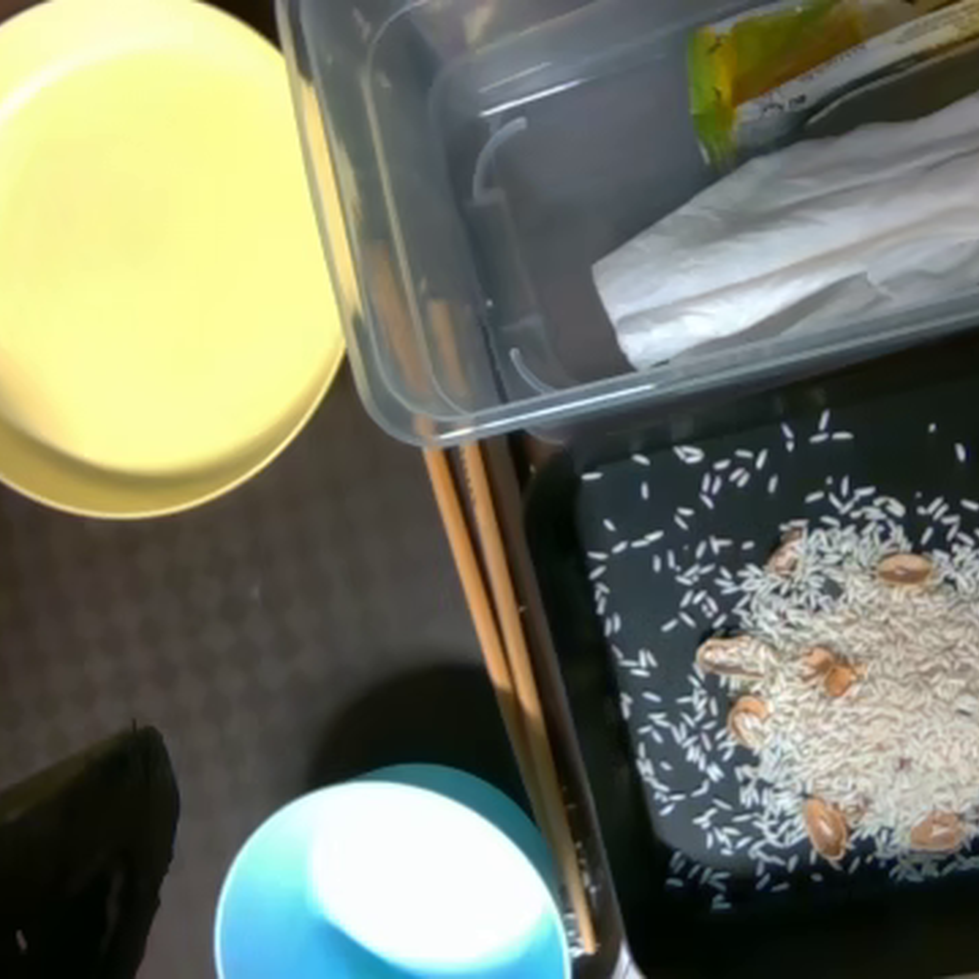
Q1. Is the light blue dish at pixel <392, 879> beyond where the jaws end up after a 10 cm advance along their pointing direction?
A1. Yep.

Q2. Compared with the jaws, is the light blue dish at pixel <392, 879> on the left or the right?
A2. Left.

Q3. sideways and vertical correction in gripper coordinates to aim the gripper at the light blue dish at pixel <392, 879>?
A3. Left by 7.8 cm, down by 20.0 cm.

